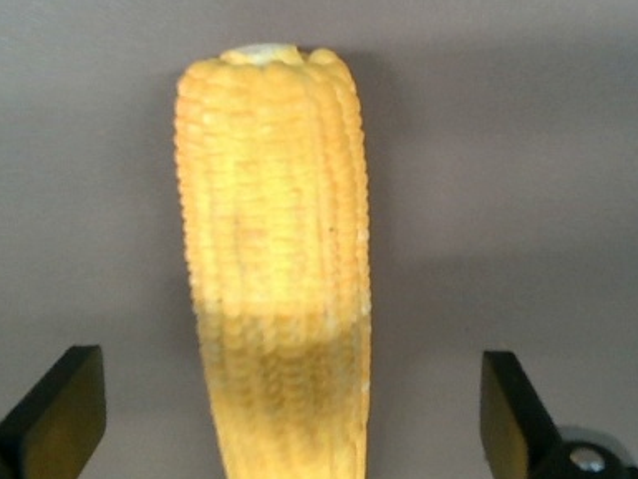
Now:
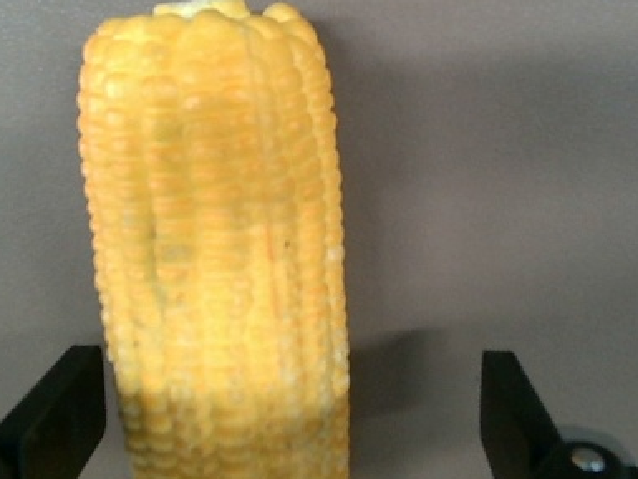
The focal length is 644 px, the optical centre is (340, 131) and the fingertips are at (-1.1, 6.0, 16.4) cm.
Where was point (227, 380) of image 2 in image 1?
[287, 325]
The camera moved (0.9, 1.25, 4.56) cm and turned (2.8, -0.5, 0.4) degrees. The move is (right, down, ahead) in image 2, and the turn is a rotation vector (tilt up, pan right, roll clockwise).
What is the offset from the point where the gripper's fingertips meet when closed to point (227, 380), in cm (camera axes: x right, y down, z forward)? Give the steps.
Same point in image 1: (287, 325)
Lens distortion: small
Without the rotation = (287, 325) rotated by (-2.8, 0.5, -0.4) degrees = (293, 360)
Parallax in x = 293 − 227 = 66 px
Pixels from centre = 293 − 340 = -47 px
Depth = (focal length × move right − pixels from centre × move ahead) / parallax = (644 × 0.9 − (-47) × 4.56) / 66 = (579.6 − (-214.32)) / 66 = 793.92 / 66 = 12.0 cm
Right of the camera = (x − centre x) × depth / focal length = (227 − 340) × 12.0 / 644 = -2.1 cm
Down from the camera = (y − centre y) × depth / focal length = (380 − 131) × 12.0 / 644 = 4.6 cm
From the fingertips = (right, down, depth) − fingertips = (-2.1, 4.6, 12.0) − (-1.1, 6.0, 16.4) = (-1.0, -1.4, -4.4) cm
If I closed now, would that point be between the fingertips? no
